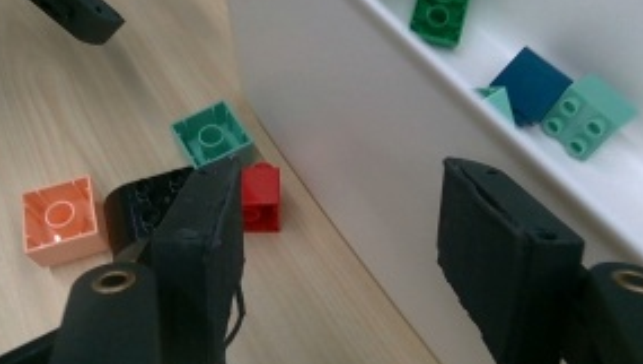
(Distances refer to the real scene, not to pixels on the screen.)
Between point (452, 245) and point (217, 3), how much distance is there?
28.0 cm

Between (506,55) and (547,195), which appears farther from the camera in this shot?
(506,55)

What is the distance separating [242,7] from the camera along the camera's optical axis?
199 mm

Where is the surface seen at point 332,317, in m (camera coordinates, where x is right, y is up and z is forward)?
(0.005, -0.061, 0.226)

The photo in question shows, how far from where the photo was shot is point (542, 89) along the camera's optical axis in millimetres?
265

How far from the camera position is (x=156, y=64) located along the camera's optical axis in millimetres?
294

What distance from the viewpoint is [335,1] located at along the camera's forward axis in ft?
0.42

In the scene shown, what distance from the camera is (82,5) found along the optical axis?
0.639ft

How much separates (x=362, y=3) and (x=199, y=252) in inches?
3.00

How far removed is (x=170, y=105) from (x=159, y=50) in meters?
0.04

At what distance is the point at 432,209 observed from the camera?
0.14 m

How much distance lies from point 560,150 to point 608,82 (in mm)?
45

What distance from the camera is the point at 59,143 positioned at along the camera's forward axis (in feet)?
0.86

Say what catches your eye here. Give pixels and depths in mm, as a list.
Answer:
- orange brick (62,220): 225 mm

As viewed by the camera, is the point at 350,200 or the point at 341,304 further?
the point at 341,304

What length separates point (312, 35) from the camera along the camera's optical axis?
0.15 metres

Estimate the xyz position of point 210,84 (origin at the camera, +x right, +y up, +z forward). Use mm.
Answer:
(-66, 58, 288)

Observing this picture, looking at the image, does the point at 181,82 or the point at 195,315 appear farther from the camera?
the point at 181,82
